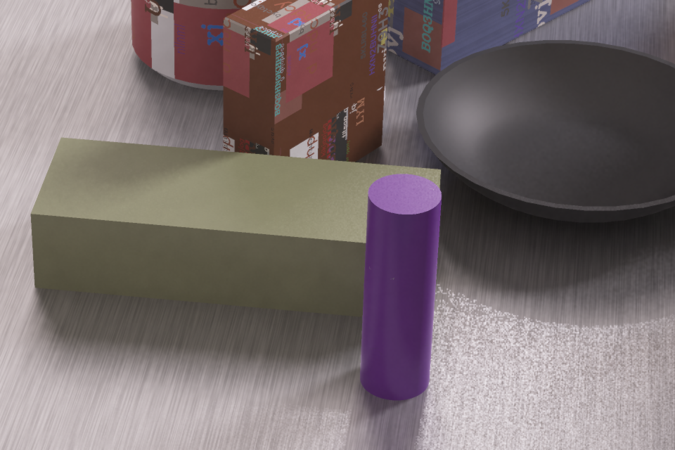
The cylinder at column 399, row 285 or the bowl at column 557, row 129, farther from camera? The bowl
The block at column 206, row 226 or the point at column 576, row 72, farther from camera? The point at column 576, row 72
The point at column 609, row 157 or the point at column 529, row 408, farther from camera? The point at column 609, row 157
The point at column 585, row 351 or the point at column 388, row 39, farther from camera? The point at column 388, row 39
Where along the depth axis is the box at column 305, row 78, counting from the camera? Approximately 94.8 centimetres
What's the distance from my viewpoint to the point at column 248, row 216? Approximately 90.3 centimetres
